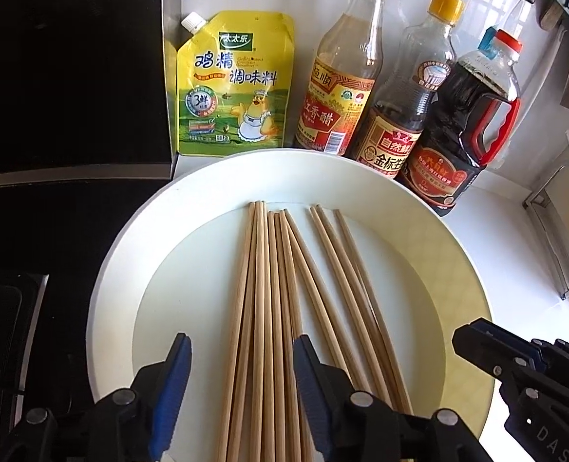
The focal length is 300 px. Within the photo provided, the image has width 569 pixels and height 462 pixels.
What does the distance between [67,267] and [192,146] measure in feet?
0.63

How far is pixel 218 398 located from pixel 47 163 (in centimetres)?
32.2

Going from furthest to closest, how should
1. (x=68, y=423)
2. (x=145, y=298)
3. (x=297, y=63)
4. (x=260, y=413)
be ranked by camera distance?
(x=297, y=63) → (x=145, y=298) → (x=260, y=413) → (x=68, y=423)

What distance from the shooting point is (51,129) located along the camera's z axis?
23.4 cm

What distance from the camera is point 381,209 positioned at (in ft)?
0.88

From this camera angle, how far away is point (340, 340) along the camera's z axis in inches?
8.36

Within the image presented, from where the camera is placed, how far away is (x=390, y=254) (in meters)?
0.27

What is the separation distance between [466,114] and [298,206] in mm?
210

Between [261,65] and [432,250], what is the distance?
0.816 feet

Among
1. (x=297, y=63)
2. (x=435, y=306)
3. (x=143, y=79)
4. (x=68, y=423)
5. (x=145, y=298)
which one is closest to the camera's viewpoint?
(x=68, y=423)

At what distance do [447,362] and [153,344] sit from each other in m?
0.24

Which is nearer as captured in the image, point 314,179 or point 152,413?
point 152,413

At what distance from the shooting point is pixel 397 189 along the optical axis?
0.25 m

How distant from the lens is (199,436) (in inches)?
5.96

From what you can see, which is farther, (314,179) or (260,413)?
(314,179)

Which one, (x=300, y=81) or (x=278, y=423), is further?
(x=300, y=81)

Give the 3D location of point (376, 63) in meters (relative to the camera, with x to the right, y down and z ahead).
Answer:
(0.093, -0.163, 0.247)

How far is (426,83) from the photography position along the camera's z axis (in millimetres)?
243

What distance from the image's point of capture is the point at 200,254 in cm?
23.0

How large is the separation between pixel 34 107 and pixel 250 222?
0.844 ft

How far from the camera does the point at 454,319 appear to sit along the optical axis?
0.747 ft

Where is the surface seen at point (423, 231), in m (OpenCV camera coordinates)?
(0.126, -0.002, 0.251)

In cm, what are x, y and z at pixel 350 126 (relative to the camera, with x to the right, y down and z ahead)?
(7.0, -10.9, 29.3)
